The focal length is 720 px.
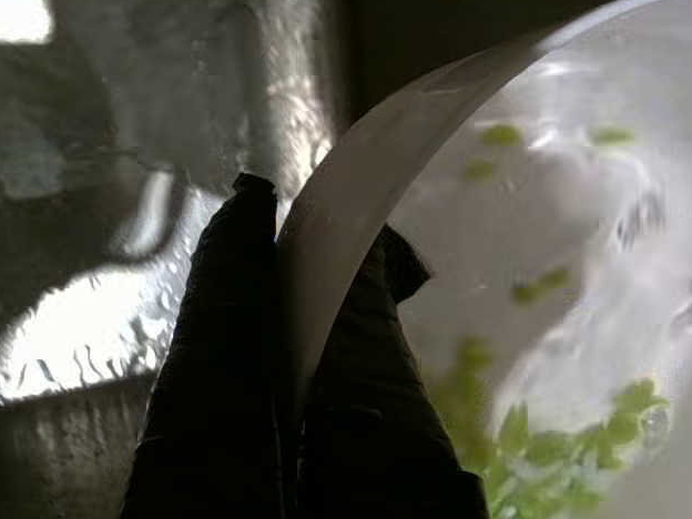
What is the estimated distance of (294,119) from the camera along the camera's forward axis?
15.22 inches

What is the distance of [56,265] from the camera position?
14.42 inches

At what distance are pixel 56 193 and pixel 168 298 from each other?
84 mm

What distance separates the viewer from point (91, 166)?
362mm

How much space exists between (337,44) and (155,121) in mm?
100

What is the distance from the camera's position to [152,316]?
39.2cm

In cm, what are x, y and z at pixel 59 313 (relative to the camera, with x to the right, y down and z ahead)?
(-15.4, 2.9, 37.3)

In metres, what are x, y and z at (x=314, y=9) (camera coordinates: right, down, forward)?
(-0.016, -0.125, 0.367)

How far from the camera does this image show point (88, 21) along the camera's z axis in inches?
13.68

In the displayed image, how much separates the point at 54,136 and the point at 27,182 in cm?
2.7

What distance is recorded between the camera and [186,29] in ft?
1.206

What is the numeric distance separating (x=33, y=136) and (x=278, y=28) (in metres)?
0.138

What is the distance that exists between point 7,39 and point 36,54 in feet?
0.050

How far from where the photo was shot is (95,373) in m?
0.388

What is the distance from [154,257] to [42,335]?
7.4 cm

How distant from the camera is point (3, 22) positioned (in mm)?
331

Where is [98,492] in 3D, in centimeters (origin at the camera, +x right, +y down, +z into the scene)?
(-14.2, 13.5, 40.0)

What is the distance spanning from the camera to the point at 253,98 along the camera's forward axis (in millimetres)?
386
